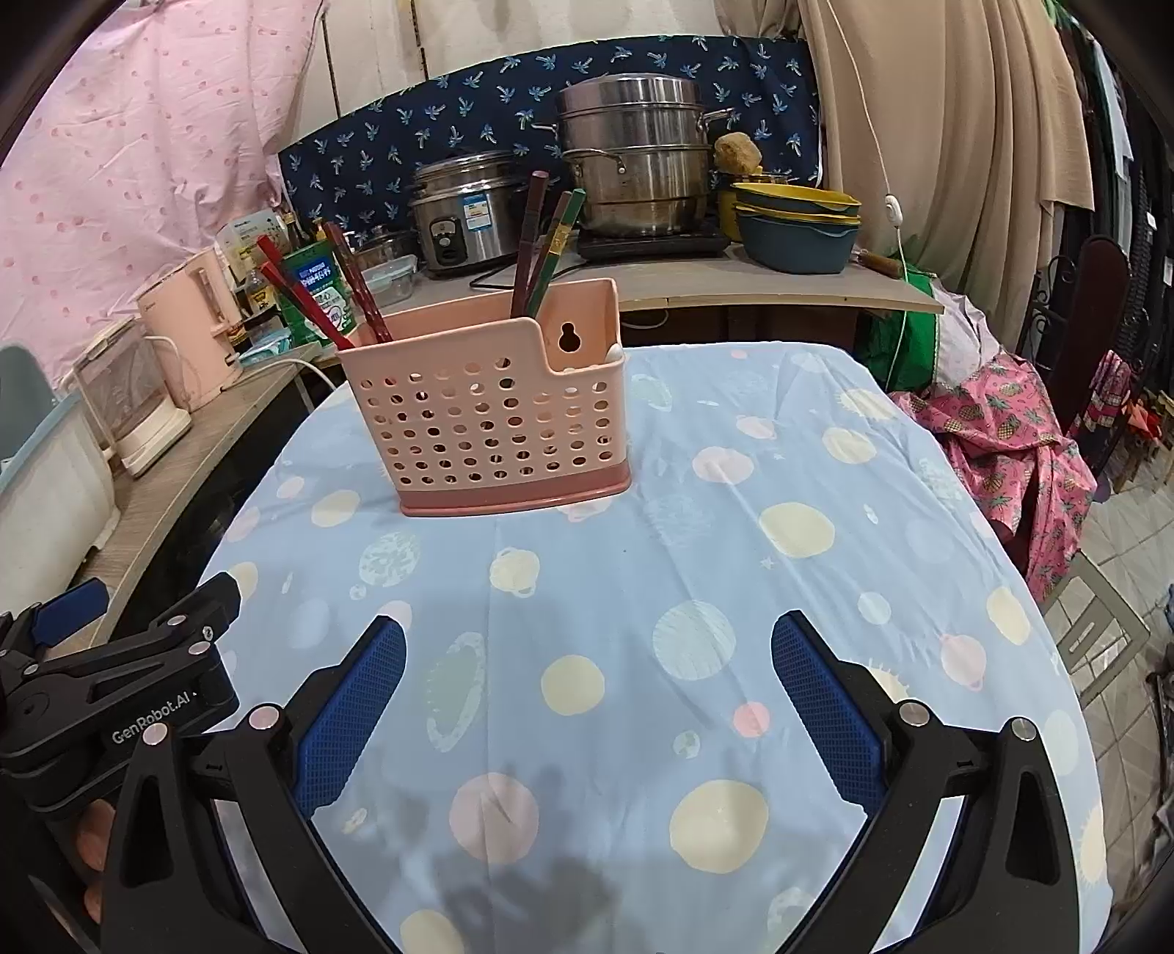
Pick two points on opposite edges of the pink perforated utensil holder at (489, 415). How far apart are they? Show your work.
Real size ~ 15.8 cm
Edges: (473, 299), (508, 512)
Apparent size = sqrt((508 - 473)**2 + (512 - 299)**2) = 216 px
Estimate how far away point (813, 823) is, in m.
0.153
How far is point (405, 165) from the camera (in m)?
0.887
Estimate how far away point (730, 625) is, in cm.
24.3
